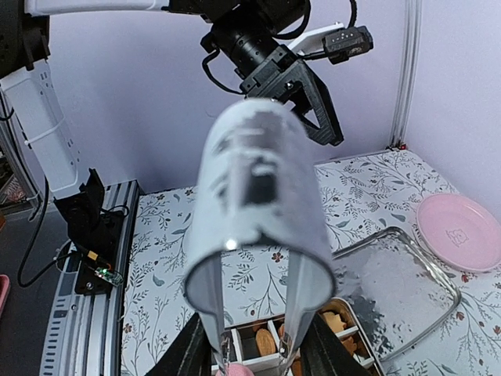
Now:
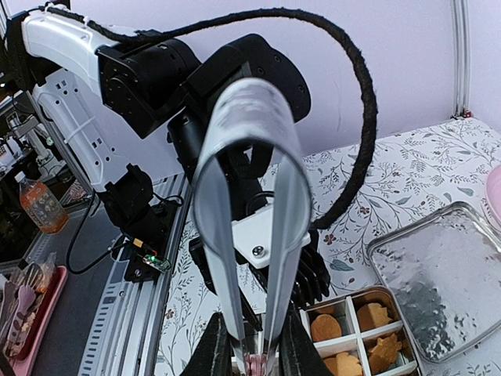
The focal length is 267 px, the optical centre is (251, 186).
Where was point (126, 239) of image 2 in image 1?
[72, 249]
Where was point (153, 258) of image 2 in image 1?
[105, 271]
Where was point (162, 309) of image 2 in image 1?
[117, 323]
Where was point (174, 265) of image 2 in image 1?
[126, 278]
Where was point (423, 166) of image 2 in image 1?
[361, 193]
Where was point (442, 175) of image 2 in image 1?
[378, 202]
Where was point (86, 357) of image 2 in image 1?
[43, 375]
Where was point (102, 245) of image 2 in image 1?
[45, 254]
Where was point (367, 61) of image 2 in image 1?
hidden
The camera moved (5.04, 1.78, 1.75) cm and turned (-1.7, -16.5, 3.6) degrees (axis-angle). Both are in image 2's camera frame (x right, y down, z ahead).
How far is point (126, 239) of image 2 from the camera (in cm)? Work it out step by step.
Same point in image 1: (72, 249)
Lens distortion: too large to triangulate
Estimated depth ≈ 50.4 cm
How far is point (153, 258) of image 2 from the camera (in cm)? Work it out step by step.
Same point in image 1: (105, 271)
Lens distortion: too large to triangulate
Estimated depth ≈ 41.2 cm
